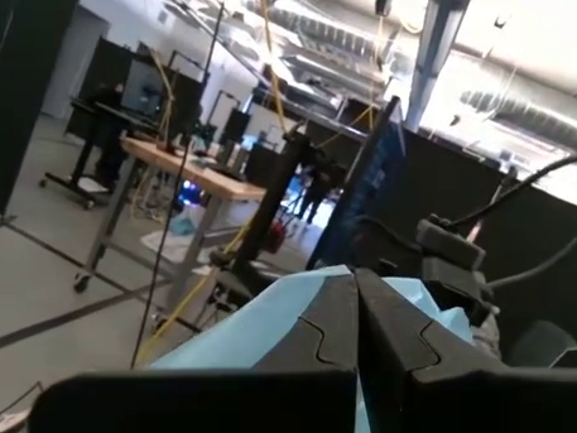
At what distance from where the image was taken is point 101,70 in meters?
4.278

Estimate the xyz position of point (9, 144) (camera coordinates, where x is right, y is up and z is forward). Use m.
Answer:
(-1.854, 0.480, 2.877)

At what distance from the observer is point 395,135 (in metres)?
1.039

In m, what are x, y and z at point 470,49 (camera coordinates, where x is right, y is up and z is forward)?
(1.673, 1.532, 3.619)

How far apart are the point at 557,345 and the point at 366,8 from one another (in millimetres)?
3296

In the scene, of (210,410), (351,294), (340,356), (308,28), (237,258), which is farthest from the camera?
(308,28)

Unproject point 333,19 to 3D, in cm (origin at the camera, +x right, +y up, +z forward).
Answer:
(43.8, 186.6, 384.9)

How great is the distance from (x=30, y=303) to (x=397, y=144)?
7.328 ft

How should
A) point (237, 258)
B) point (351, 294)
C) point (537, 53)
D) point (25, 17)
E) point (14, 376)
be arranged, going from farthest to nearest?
point (537, 53)
point (25, 17)
point (14, 376)
point (237, 258)
point (351, 294)

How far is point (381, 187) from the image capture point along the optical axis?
1220 millimetres

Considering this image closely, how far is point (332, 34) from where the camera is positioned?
4.009m

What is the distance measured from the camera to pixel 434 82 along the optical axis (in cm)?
294.0

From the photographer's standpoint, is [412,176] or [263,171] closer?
[412,176]

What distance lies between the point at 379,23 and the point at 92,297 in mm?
3281

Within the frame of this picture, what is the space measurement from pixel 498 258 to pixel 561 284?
34.7cm

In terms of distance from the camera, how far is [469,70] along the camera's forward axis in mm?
3569

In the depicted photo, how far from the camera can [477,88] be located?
3551 millimetres

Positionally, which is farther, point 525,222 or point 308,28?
point 308,28

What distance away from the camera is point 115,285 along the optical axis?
9.583 feet

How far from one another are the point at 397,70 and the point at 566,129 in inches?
63.85

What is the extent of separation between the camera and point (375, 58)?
3.933m

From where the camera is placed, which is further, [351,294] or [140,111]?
[140,111]

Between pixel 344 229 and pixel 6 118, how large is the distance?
279.6cm
